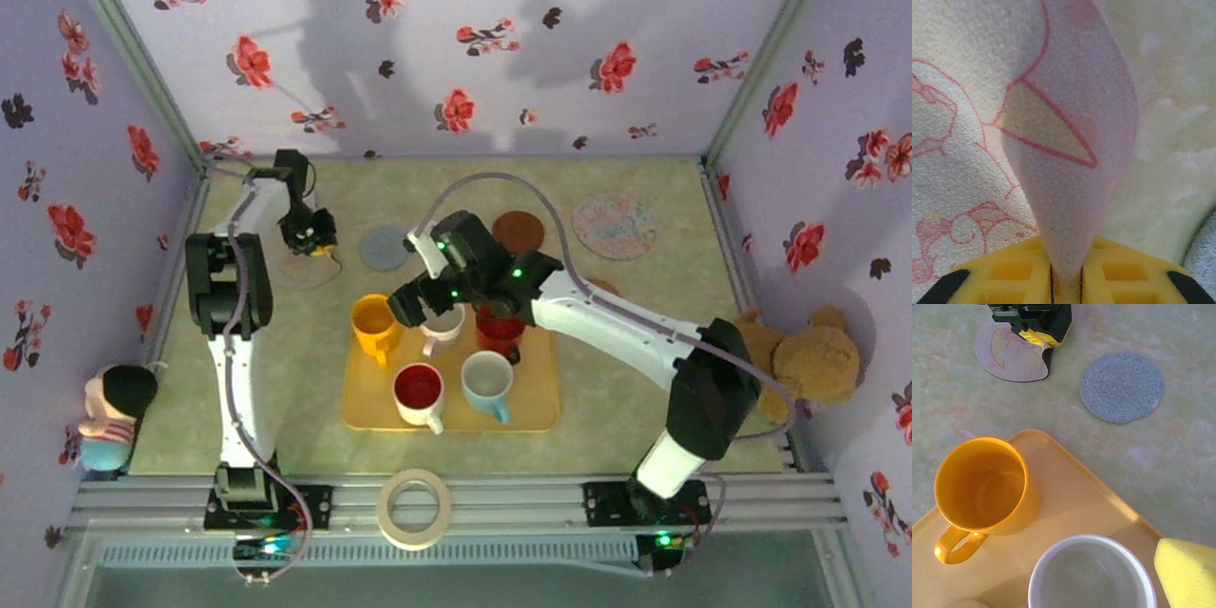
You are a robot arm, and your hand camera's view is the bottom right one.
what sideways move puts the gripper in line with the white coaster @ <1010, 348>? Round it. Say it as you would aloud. left: three centimetres
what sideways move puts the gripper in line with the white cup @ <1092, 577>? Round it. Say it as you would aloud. right: six centimetres
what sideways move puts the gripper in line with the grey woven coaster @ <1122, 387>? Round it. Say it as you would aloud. right: twelve centimetres
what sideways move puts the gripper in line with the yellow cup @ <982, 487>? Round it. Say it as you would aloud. left: six centimetres
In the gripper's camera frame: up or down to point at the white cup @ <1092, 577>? down
